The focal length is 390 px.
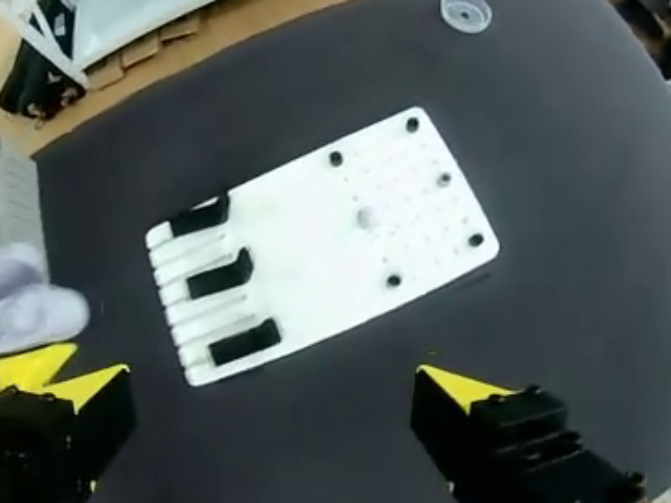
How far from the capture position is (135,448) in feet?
1.033

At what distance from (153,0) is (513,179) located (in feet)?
5.033

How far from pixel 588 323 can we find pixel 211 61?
48.8 cm

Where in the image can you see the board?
[327,240]

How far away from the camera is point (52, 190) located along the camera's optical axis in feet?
1.271

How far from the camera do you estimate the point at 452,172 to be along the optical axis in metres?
0.342

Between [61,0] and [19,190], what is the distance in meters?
1.657

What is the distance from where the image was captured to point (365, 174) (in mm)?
348

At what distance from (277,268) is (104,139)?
274 mm

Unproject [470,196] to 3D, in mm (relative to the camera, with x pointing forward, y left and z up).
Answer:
(335, -123, 49)

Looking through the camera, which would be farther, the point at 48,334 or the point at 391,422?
the point at 391,422

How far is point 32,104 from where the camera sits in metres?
1.169

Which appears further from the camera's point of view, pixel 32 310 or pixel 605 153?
pixel 605 153

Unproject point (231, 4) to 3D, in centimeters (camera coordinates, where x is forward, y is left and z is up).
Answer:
(131.6, 39.5, 100.8)

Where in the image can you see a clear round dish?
(469,10)

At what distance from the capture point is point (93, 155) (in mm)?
390

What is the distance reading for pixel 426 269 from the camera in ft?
1.071

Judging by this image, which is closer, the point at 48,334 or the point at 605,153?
the point at 48,334

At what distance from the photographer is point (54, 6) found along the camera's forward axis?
1.192 m
